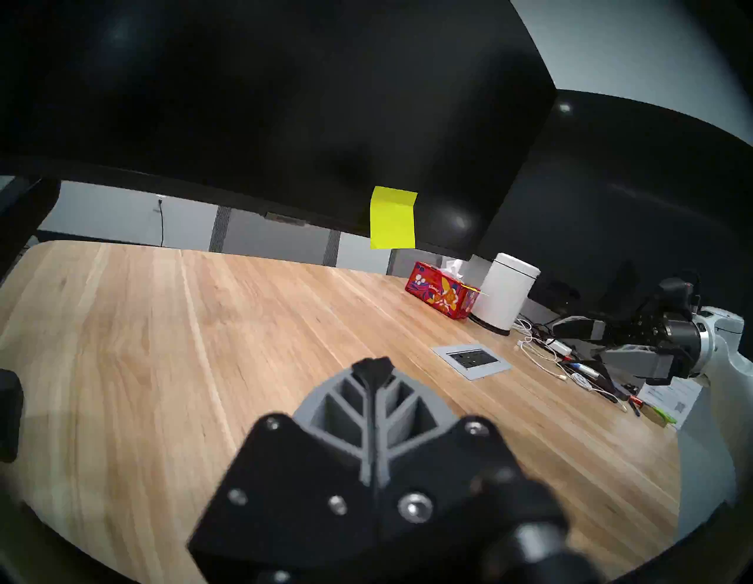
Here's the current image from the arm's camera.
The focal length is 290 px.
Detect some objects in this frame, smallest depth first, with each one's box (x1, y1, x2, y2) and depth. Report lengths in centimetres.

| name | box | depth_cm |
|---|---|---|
| black monitor | [0, 0, 555, 258] | 22.3 |
| yellow sticky note | [370, 186, 417, 249] | 35.7 |
| red tissue box | [405, 261, 480, 319] | 97.0 |
| white trash can | [469, 253, 540, 335] | 98.2 |

